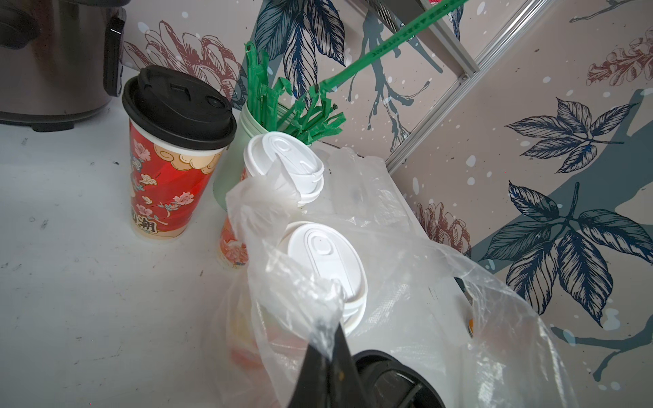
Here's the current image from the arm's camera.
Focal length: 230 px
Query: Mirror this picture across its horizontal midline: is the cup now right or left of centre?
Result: left
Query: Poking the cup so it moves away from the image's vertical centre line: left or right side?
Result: right
